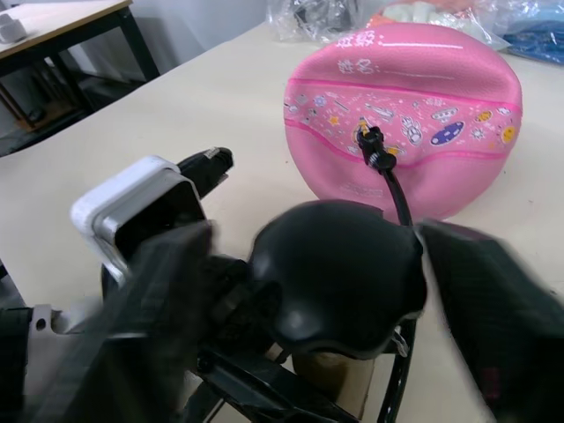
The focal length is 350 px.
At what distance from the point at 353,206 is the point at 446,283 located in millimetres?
31

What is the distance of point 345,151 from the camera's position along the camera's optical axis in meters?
0.267

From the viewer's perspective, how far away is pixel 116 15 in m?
1.188

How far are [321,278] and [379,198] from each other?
182 millimetres

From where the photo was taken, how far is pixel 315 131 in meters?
0.270

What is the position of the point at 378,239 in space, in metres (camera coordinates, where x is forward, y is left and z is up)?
(0.087, -0.025, -0.009)

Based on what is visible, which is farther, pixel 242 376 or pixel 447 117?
pixel 447 117

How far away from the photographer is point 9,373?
17.2 centimetres

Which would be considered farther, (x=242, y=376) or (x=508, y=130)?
(x=508, y=130)

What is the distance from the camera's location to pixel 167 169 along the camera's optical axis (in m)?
0.151

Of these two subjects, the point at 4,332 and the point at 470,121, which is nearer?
the point at 4,332

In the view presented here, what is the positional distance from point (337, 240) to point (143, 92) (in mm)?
685

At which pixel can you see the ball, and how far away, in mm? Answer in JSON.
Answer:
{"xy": [414, 115], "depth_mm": 263}

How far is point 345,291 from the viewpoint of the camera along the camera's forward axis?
0.254ft

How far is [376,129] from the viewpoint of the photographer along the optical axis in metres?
0.244

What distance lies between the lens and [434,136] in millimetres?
247

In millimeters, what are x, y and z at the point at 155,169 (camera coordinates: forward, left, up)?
(148, 54, 15)

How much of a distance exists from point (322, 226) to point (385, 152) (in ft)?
0.582
